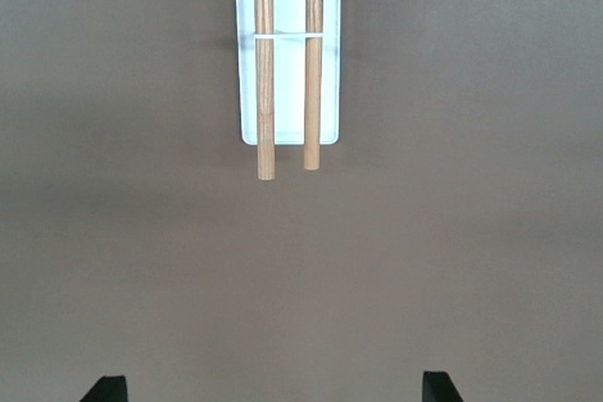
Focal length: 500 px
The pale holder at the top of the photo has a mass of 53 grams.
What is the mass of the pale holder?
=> The pale holder has a mass of 53 grams.
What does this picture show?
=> It shows two wooden rods on a pale, rounded-corner holder at the top of a mostly bare brownish-grey surface, with two dark tips at the bottom edge.
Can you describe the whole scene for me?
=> A pale, rounded-corner tray or holder with two wooden rods lying along it extends in from the top edge, over a plain brownish-grey surface. The rest of the surface is empty. Two dark tips, probably the gripper's fingers, show at the bottom edge.
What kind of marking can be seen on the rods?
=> The rods have a fine wood grain running along them.
How far forward of the tool tip is the point located at (286,22), along the tool axis, in mm? A rough figure will do. Answer in JSON.
=> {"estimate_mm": 312}
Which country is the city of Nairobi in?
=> Kenya
